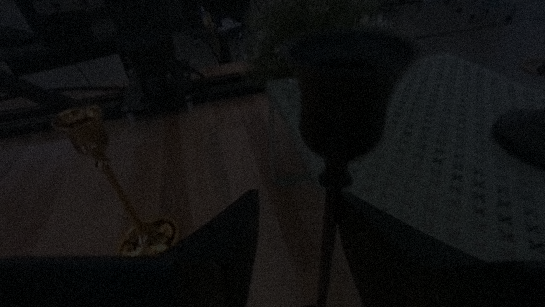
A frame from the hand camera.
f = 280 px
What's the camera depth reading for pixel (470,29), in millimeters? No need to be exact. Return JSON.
{"answer_mm": 3216}
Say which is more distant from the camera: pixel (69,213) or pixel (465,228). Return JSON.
{"answer": "pixel (69,213)"}
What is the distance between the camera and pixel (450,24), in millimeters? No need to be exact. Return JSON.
{"answer_mm": 3389}
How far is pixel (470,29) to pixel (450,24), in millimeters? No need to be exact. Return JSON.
{"answer_mm": 257}
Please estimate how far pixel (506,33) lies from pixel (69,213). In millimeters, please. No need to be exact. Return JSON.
{"answer_mm": 4167}
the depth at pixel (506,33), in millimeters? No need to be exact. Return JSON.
{"answer_mm": 3045}
